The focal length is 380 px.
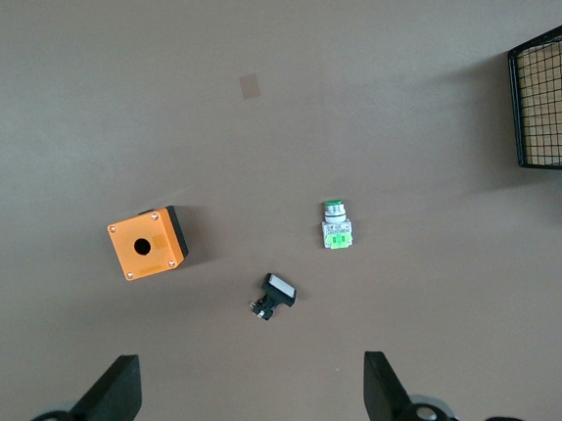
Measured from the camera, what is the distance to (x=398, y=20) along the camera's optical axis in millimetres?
500

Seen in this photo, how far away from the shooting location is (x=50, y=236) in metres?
0.545

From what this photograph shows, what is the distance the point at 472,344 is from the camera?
56.9cm

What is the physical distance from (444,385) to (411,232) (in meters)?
0.251

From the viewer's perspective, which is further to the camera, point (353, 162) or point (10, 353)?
point (10, 353)

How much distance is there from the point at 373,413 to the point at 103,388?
0.305 feet

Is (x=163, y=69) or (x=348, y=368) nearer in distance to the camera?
(x=163, y=69)

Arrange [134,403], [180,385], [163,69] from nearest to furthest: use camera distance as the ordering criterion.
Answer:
[134,403] → [163,69] → [180,385]

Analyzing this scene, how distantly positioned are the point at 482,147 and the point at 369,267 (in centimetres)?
22.8

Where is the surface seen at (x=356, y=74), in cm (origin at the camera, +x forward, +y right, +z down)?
(51.1, 10.1, -18.1)

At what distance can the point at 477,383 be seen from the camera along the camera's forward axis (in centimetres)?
58.0

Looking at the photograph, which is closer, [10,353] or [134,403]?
[134,403]

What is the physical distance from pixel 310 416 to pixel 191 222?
35.8cm

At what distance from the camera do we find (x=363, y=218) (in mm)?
540

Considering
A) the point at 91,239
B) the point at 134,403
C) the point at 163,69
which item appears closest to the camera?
the point at 134,403

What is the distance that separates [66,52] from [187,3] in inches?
6.94

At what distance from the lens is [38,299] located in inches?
22.05

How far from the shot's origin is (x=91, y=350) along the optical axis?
573 millimetres

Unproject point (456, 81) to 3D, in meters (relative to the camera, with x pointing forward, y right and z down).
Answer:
(0.512, 0.236, -0.173)

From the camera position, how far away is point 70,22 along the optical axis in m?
0.501

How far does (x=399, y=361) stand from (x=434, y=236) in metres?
0.200

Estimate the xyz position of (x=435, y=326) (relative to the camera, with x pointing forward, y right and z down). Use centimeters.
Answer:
(56.5, 23.1, 17.4)

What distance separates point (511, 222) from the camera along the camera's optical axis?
54.1 cm
